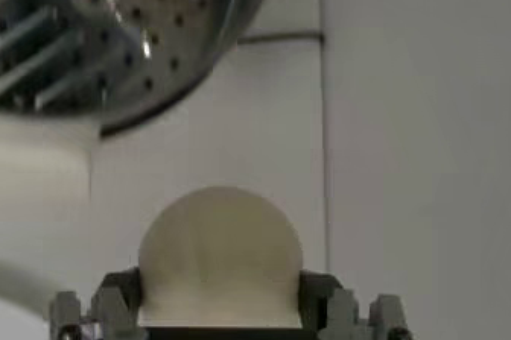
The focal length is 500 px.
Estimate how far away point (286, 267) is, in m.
0.227
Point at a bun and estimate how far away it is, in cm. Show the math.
Position in the image: (222, 257)
Endpoints: (139, 257), (301, 257)
Apparent size = 301 - 139 = 162 px
Actual size ≈ 7.6 cm
Depth = focal length × actual size / apparent size = 500 × 7.6 / 162 = 23.5 cm
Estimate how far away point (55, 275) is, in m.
0.456
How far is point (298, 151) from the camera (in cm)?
53.7
